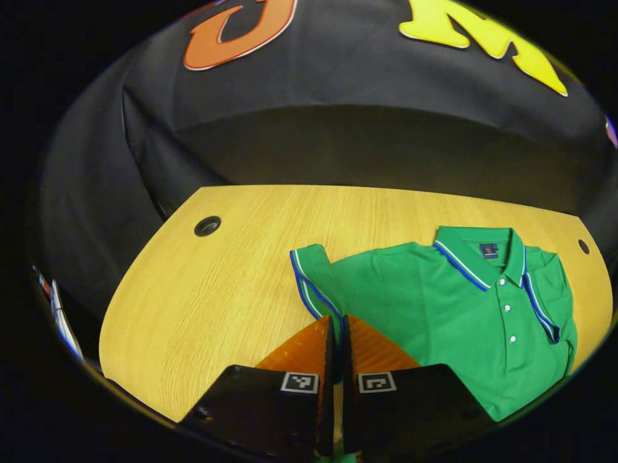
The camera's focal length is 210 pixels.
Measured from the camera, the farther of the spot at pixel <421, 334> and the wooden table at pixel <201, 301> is the wooden table at pixel <201, 301>.
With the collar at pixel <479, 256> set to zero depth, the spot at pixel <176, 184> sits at 29 cm.
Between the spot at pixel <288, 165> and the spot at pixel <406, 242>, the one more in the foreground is the spot at pixel <406, 242>.
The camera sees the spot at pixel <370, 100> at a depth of 23 cm.
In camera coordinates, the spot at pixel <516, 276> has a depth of 15 cm.
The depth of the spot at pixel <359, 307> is 18 cm.
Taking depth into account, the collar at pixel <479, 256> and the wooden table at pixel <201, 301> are 35 cm apart.
